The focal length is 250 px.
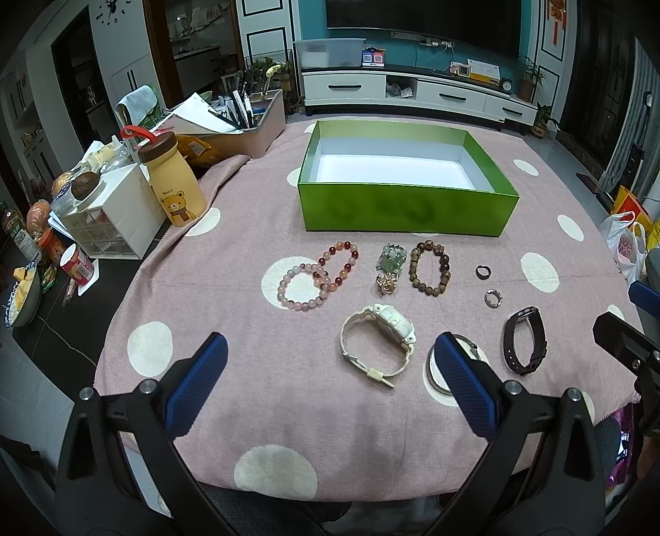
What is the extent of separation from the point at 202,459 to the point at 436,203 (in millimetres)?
363

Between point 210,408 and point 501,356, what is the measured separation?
0.956ft

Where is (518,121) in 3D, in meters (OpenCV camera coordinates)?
(1.659, -1.235, 1.504)

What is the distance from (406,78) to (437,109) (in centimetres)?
34.3

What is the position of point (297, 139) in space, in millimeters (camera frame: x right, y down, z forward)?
(-71, -264, 503)

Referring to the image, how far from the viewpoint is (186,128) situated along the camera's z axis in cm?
33.7

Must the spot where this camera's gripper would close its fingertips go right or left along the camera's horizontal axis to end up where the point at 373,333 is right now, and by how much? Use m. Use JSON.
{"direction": "right", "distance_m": 0.042}

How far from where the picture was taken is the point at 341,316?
248 millimetres

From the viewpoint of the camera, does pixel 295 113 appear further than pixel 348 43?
Yes

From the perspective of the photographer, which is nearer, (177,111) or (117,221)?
(117,221)

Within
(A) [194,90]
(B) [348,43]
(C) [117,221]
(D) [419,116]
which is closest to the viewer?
(C) [117,221]

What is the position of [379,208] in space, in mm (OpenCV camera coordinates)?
(57, -62, 285)

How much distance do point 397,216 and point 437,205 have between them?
0.051 m

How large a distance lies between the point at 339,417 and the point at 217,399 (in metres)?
0.115

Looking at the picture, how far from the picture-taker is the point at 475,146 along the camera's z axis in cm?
34.7

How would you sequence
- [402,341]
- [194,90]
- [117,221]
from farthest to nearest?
1. [194,90]
2. [117,221]
3. [402,341]

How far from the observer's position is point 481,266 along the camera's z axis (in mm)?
273

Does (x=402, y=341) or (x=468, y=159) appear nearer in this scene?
(x=402, y=341)

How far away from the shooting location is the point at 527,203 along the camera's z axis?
351mm

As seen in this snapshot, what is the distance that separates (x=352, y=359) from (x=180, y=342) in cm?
18.5

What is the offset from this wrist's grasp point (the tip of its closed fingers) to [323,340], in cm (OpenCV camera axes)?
(-0.6, 4.1, 10.2)

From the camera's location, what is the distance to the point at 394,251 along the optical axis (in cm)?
27.9

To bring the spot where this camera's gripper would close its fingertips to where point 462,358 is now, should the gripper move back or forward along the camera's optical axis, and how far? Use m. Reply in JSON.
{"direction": "back", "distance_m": 0.046}

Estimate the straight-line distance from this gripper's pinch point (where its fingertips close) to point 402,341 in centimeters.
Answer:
10.1

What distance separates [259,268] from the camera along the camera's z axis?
11.48 inches

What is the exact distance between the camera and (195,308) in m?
0.260

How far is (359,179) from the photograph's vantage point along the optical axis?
15.31 inches
